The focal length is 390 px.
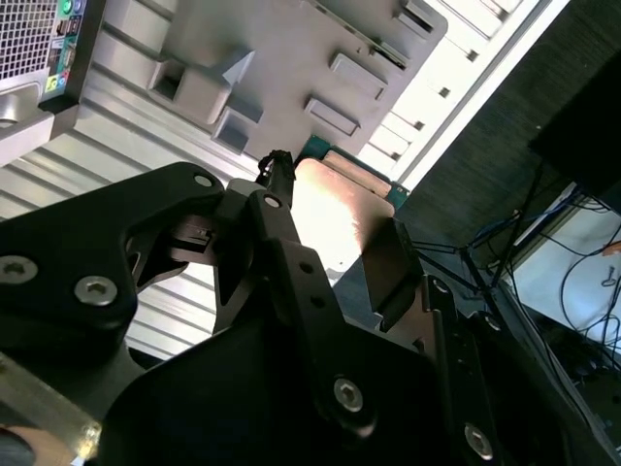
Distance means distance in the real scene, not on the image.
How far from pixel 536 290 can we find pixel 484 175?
1.593 feet

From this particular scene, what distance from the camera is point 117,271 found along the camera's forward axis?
0.071 metres

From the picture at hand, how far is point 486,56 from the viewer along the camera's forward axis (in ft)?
1.185

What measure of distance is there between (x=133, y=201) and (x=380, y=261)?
0.093 meters

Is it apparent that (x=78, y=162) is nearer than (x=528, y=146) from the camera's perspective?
Yes

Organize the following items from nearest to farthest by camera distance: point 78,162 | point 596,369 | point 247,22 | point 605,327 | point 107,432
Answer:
point 107,432
point 247,22
point 78,162
point 605,327
point 596,369

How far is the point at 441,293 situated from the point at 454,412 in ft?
0.158

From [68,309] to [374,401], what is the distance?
53 mm

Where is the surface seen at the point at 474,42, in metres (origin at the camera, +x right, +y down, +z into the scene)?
(0.155, -0.175, 0.355)

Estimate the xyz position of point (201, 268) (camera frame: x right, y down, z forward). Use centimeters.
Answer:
(-14.1, 5.0, 50.4)

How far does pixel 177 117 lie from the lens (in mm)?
399

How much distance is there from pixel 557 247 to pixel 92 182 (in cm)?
140.2

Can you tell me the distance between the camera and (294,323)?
7.5 centimetres

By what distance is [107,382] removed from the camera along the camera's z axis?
6.3 centimetres

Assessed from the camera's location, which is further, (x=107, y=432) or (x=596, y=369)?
(x=596, y=369)

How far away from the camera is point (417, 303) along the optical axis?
116 millimetres

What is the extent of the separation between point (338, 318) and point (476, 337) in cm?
5.4

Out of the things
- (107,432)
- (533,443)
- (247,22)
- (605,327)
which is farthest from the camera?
(605,327)

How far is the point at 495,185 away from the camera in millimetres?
1335

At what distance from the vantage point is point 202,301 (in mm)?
534

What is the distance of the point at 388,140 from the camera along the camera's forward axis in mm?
407

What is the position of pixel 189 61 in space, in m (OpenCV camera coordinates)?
(-0.114, -0.160, 0.364)

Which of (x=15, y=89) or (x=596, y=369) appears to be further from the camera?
(x=596, y=369)
